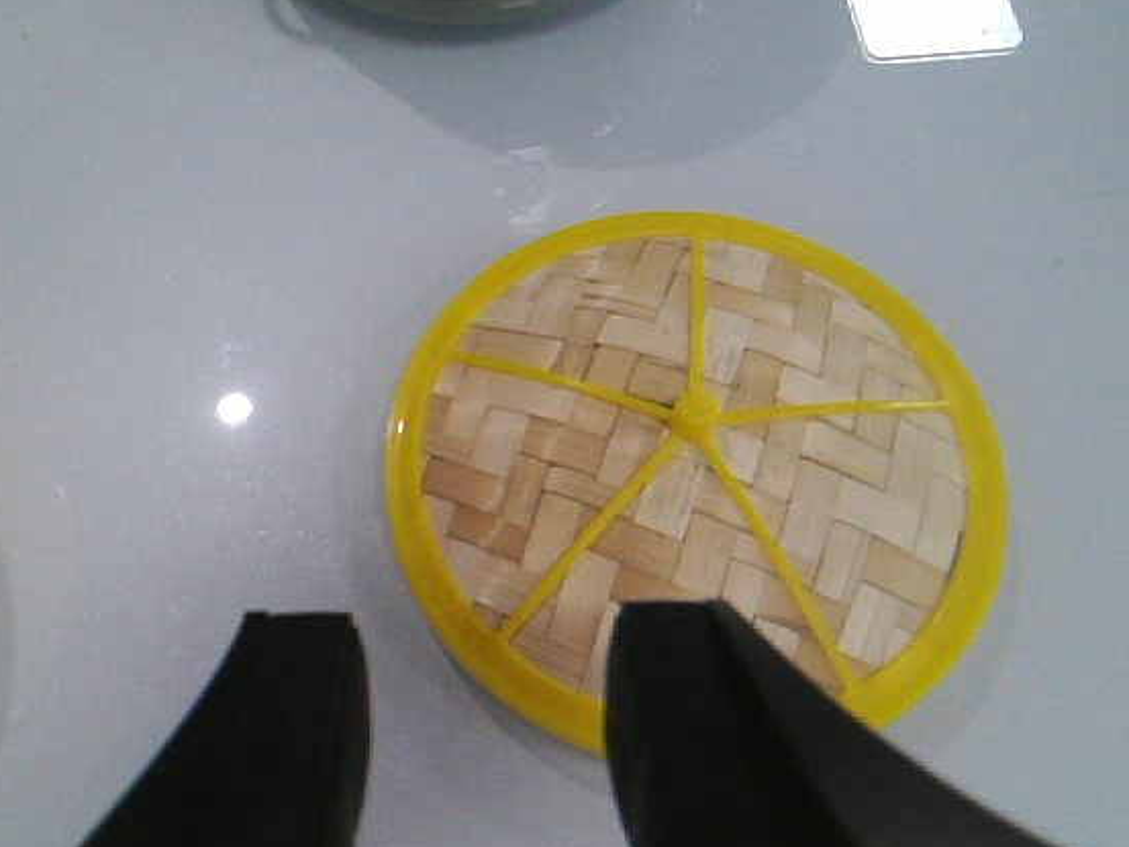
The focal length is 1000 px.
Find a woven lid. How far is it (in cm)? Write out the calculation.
Pixel: (668, 407)
Opposite edges: (391, 503), (997, 446)
Size in the image = sqrt((997 - 391)^2 + (503 - 446)^2) = 609 px
Real size: about 21.8 cm
Distance = focal length * real size / size in the image = 1000 * 21.8 / 609 = 35.8 cm
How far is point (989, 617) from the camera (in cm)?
35.3
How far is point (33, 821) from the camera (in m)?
0.338
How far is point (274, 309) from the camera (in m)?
0.430
